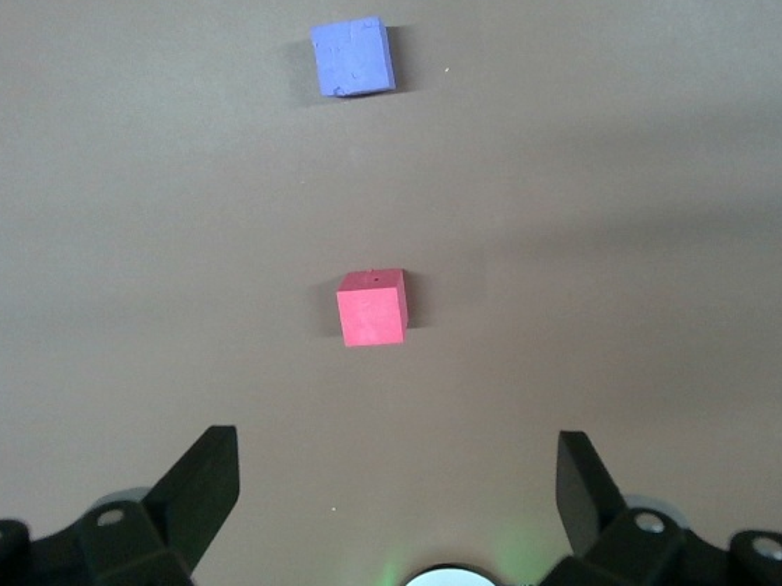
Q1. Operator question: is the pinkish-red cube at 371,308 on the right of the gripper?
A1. nope

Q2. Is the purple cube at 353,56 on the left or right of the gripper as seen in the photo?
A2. left

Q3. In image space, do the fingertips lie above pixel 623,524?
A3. yep

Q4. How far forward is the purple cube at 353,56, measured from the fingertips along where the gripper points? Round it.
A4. 32 centimeters

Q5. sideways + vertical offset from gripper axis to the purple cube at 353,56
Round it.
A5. left by 6 centimeters, up by 21 centimeters

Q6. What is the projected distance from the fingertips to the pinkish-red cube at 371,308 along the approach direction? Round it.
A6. 37 centimeters

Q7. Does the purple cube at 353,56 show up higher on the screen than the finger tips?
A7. yep

